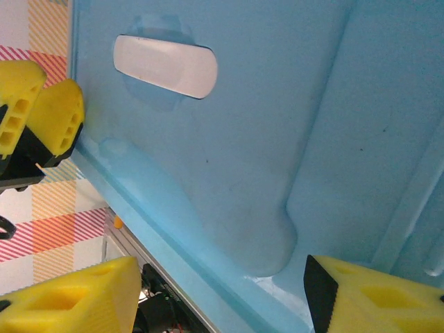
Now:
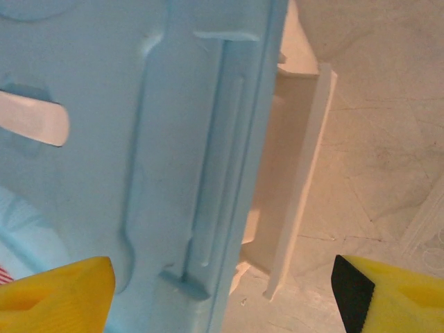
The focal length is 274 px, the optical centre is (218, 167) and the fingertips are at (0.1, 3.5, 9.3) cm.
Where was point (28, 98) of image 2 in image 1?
[165, 43]
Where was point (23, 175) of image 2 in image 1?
[152, 131]
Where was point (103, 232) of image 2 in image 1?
[253, 203]
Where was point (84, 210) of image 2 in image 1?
[227, 175]
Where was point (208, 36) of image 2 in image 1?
out of view
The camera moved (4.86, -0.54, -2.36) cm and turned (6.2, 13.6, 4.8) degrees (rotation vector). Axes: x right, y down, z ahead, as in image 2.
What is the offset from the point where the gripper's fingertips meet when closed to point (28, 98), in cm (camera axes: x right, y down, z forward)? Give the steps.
In image 1: (165, 43)
Lens distortion: small
Without the rotation = (165, 43) rotated by (-6.2, -13.6, -4.8) degrees = (87, 77)
Shift in x = 87 - 28 = 59 px
Pixels from centre = 87 - 218 = -131 px
Depth = (focal length * move right - pixels from centre * move ahead) / shift = (274 * 4.86 - (-131) * (-2.36)) / 59 = (1331.64 - 309.16) / 59 = 1022.48 / 59 = 17.3 cm
Right of the camera ~ -12.2 cm
Down from the camera ~ -4.4 cm
From the fingertips = (right, down, depth) - fingertips = (-12.2, -4.4, 17.3) - (0.1, 3.5, 9.3) = (-12.3, -7.9, 8.0) cm
Between the fingers? no
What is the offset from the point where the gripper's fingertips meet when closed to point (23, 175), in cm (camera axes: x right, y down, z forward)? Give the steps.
In image 1: (152, 131)
Lens distortion: small
Without the rotation = (152, 131) rotated by (-6.2, -13.6, -4.8) degrees = (77, 168)
Shift in x = 77 - 23 = 54 px
Pixels from centre = 77 - 218 = -141 px
Depth = (focal length * move right - pixels from centre * move ahead) / shift = (274 * 4.86 - (-141) * (-2.36)) / 54 = (1331.64 - 332.76) / 54 = 998.88 / 54 = 18.5 cm
Right of the camera = (x - centre x) * depth / focal length = (23 - 218) * 18.5 / 274 = -13.2 cm
Down from the camera = (y - centre y) * depth / focal length = (175 - 167) * 18.5 / 274 = 0.5 cm
From the fingertips = (right, down, depth) - fingertips = (-13.2, 0.5, 18.5) - (0.1, 3.5, 9.3) = (-13.3, -3.0, 9.2) cm
Between the fingers? no
